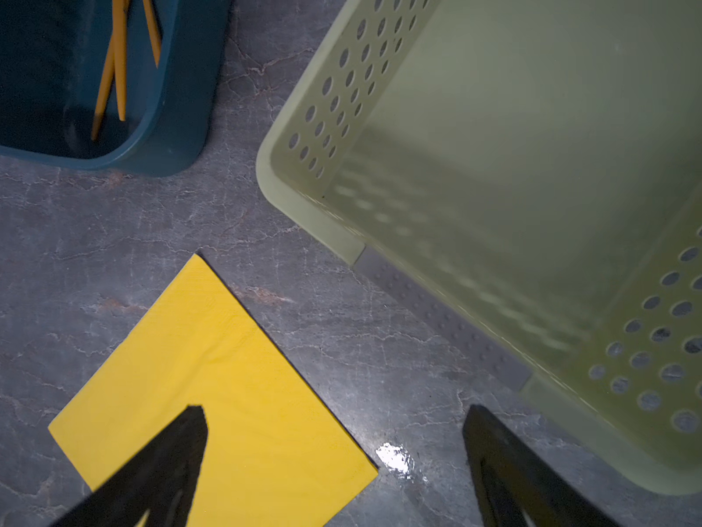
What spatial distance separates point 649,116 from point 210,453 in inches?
14.28

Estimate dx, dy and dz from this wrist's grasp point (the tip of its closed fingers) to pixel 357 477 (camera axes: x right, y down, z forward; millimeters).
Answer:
(11, 93, 116)

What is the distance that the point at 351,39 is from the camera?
0.137 m

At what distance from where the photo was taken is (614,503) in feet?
0.634

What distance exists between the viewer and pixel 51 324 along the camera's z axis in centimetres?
24.9

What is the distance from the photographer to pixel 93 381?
0.241 meters

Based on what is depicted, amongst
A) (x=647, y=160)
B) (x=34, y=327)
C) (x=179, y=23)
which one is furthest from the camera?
(x=34, y=327)

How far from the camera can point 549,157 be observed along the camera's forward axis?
19.2 centimetres

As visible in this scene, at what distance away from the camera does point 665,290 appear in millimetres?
165

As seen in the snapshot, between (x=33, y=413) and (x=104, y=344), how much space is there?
0.319 feet

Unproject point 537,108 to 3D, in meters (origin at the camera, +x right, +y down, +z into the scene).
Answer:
(0.118, -0.093, 0.193)

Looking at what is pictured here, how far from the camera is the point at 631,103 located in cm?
18.5

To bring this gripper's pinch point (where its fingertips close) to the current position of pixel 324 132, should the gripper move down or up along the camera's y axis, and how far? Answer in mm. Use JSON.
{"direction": "up", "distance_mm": 117}

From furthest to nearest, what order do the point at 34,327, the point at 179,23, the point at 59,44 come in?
the point at 34,327 > the point at 59,44 > the point at 179,23

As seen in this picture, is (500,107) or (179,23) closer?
(179,23)

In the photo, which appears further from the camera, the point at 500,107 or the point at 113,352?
the point at 113,352

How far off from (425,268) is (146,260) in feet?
0.728

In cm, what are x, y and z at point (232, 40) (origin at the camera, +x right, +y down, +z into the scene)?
(-9.5, -16.7, 22.5)

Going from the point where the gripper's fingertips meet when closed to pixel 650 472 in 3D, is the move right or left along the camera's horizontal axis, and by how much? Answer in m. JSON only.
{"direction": "right", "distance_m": 0.114}

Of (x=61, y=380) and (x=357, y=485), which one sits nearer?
(x=357, y=485)

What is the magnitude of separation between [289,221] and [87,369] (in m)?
0.216

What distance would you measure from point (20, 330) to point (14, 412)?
6.9cm

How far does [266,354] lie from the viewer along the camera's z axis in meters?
0.220

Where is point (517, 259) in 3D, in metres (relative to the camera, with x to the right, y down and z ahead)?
(0.106, -0.003, 0.195)

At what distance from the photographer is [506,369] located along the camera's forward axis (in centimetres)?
12.1

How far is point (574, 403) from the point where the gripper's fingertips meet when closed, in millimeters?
93
